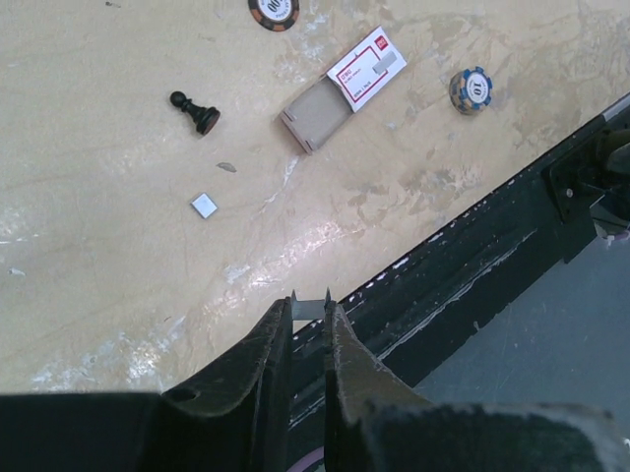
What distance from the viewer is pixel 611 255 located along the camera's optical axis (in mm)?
505

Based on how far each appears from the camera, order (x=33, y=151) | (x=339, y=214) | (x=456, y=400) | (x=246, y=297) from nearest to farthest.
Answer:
(x=33, y=151)
(x=246, y=297)
(x=339, y=214)
(x=456, y=400)

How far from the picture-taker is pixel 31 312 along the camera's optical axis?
0.27 m

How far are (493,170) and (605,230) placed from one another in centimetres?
19.6

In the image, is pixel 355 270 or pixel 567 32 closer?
pixel 355 270

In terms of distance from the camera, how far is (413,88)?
14.84 inches

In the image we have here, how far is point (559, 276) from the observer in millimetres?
465

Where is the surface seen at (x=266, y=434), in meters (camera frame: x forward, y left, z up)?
(0.077, 0.009, -0.036)

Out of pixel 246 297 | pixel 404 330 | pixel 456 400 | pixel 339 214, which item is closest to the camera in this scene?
pixel 246 297

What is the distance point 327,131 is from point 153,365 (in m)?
0.22

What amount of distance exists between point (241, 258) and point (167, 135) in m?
0.10

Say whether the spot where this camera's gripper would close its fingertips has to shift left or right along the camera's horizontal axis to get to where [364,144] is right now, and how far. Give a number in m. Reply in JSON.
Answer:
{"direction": "right", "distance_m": 0.045}

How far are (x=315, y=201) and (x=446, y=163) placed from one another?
142 mm

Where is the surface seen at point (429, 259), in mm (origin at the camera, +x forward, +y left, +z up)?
(392, -107, -22)

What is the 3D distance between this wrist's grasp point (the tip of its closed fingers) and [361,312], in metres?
0.22

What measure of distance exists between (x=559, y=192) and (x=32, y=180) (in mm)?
477

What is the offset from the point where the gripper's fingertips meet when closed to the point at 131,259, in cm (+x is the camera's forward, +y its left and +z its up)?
(14.2, 12.2, 1.0)

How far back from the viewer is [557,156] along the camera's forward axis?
0.46 meters

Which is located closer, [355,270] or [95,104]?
[95,104]

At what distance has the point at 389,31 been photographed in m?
0.36

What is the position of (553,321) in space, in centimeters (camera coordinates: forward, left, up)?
(46.5, -27.0, -9.6)

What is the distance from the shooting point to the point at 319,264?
0.35m

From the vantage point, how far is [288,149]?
0.33 m

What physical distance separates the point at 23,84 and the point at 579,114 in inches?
20.84

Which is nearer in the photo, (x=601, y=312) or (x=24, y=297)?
(x=24, y=297)

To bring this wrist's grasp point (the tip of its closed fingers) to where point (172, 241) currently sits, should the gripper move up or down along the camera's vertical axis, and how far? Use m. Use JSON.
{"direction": "up", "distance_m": 0.022}

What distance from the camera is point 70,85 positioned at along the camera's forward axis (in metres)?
0.27
